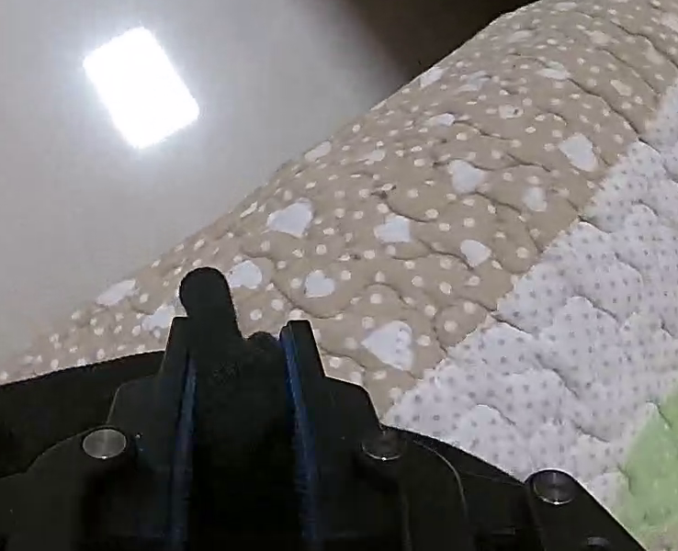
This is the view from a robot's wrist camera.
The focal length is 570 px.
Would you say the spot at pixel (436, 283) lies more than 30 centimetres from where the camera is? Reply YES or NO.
NO.
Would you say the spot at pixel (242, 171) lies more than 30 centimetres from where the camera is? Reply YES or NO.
YES.
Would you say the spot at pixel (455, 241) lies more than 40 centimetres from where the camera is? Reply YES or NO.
NO.
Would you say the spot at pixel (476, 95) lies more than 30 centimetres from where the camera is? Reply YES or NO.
NO.
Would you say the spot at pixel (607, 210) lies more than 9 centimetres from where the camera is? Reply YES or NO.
YES.
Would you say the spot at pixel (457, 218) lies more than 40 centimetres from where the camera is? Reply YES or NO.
NO.
